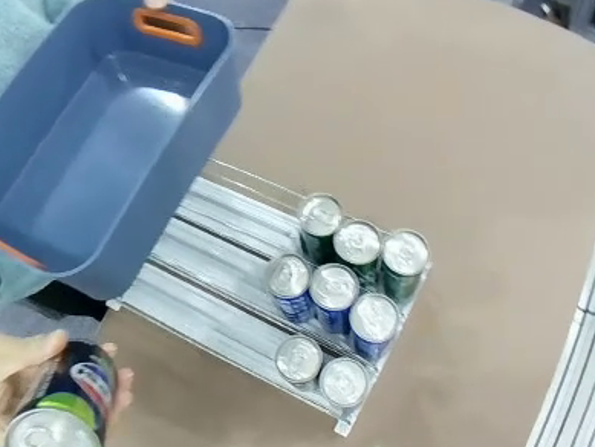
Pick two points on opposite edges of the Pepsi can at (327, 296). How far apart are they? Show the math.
Actual size: about 4.5 cm
Edges: (311, 292), (352, 303)
Size in the image = sqrt((352 - 311)^2 + (303 - 292)^2) = 42 px
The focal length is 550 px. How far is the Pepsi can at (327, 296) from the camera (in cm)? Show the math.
Distance from the camera = focal length * actual size / size in the image = 550 * 4.5 / 42 = 58.9 cm
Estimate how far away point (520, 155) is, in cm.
70.6
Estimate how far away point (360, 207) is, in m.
0.741
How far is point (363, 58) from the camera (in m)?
0.804
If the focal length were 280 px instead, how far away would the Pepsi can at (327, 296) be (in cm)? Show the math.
Distance from the camera = focal length * actual size / size in the image = 280 * 4.5 / 42 = 30.0 cm
